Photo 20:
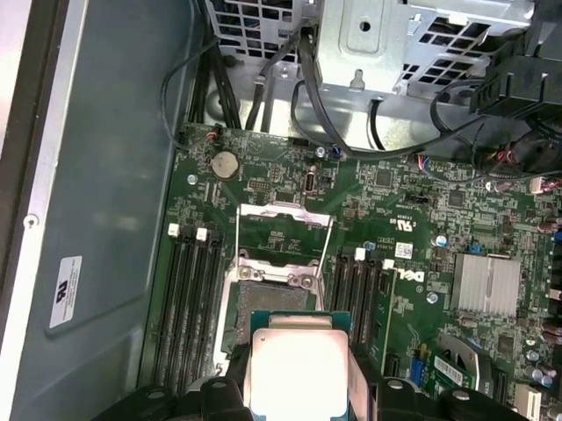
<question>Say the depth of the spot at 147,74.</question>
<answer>approx. 200 millimeters</answer>
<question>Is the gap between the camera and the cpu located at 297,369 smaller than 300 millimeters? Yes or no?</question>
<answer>yes</answer>
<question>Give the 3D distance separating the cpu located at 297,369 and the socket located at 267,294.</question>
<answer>approx. 113 millimeters</answer>
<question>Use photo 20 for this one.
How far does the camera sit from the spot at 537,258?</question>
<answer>approx. 267 millimeters</answer>
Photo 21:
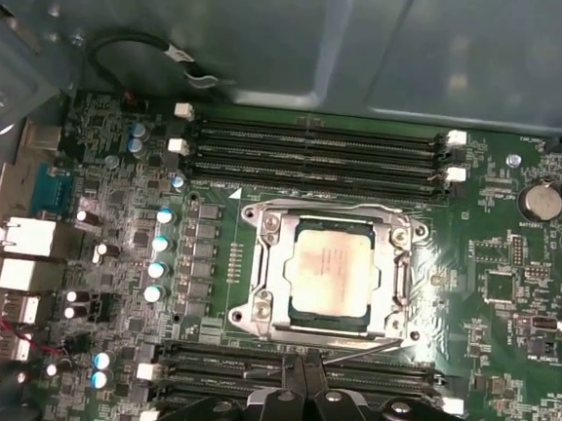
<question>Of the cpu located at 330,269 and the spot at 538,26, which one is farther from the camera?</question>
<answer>the cpu located at 330,269</answer>
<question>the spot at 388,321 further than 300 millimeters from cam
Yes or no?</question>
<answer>no</answer>
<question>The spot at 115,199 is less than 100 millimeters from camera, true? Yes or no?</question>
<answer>no</answer>
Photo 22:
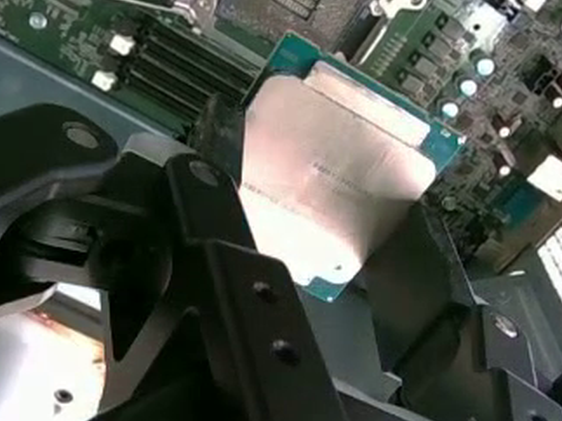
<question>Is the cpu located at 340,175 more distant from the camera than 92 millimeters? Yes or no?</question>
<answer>yes</answer>
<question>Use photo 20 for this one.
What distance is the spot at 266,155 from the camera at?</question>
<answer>approx. 270 millimeters</answer>
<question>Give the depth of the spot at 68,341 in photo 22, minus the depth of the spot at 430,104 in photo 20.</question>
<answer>159 millimeters</answer>
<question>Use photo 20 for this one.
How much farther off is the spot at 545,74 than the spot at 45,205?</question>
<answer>approx. 83 millimeters</answer>
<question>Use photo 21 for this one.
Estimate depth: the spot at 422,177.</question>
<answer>approx. 214 millimeters</answer>
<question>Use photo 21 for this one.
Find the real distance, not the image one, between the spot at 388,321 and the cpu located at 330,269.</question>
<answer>approx. 40 millimeters</answer>
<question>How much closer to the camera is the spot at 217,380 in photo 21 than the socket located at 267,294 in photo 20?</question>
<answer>66 millimeters</answer>
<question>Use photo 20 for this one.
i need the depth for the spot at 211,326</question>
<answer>approx. 260 millimeters</answer>
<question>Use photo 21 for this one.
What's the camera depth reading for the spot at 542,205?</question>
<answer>approx. 210 millimeters</answer>
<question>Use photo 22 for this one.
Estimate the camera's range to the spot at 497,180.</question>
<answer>approx. 367 millimeters</answer>
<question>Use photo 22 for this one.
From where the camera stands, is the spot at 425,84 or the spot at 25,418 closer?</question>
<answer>the spot at 425,84</answer>
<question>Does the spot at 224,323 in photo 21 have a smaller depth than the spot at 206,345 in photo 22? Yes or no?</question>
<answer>no</answer>
